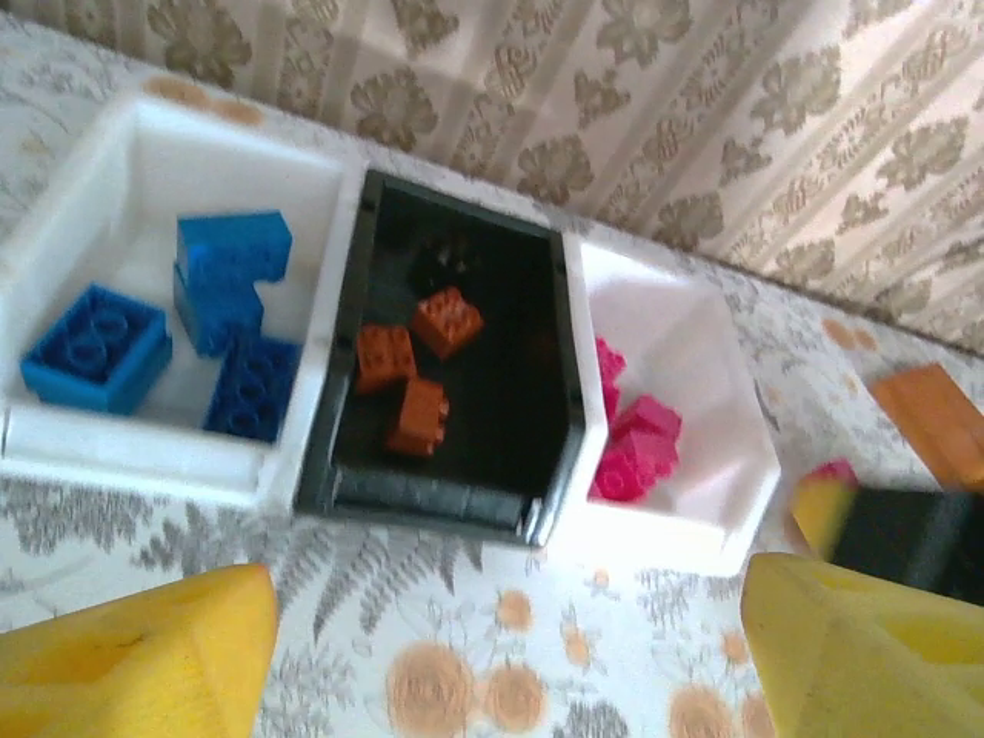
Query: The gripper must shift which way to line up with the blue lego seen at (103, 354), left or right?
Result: Left
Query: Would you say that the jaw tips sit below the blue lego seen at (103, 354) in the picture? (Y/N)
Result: Y
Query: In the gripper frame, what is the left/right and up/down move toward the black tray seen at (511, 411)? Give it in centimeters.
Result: 0.5 cm right and 10.1 cm down
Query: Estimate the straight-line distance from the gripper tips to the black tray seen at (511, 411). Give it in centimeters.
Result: 25.4 cm
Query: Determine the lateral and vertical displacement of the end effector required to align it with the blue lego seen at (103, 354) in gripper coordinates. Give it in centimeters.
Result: 16.3 cm left and 2.8 cm down
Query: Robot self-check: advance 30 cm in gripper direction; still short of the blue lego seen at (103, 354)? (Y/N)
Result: N
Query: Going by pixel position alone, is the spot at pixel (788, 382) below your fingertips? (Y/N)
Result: N
